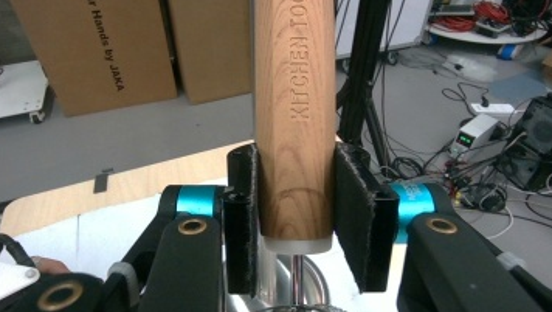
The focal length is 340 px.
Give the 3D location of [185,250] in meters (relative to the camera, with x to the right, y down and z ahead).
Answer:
(-0.017, 0.018, 0.063)

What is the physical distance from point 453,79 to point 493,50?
1.916 feet

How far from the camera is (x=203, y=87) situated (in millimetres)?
1903

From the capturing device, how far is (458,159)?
4.896ft

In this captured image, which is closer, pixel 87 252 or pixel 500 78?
pixel 87 252

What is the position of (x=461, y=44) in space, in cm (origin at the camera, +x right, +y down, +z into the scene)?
(133.4, -80.6, 249.7)

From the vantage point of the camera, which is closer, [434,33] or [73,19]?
[73,19]

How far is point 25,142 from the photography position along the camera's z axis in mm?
1668

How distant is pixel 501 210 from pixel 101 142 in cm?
181.5

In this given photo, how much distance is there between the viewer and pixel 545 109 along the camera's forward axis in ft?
4.135

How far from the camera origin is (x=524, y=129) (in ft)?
4.404

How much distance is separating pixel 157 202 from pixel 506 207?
1.370m

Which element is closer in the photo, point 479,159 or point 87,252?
point 87,252

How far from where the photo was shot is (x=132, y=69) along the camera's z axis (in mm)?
1791

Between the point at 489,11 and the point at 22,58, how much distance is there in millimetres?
3177

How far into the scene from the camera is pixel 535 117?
1296mm

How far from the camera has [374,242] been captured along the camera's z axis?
0.080 meters

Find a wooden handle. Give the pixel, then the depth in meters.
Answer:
(295, 114), 0.102 meters
